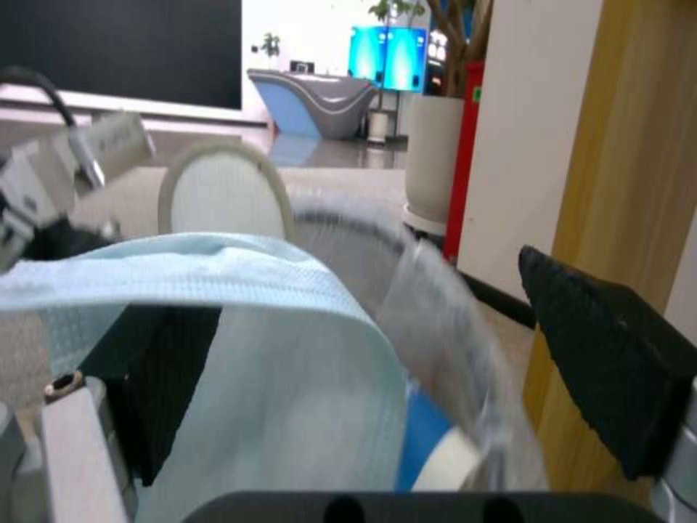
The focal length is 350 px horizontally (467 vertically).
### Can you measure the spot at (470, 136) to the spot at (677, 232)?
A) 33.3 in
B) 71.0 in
A

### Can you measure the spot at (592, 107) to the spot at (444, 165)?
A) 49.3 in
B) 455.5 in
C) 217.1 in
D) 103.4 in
A

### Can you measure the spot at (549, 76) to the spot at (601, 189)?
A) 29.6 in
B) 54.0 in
A

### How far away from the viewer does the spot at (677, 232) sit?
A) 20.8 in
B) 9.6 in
A

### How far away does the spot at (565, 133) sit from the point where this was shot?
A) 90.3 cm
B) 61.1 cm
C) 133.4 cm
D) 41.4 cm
A

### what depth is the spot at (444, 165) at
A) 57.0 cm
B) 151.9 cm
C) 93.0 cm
B

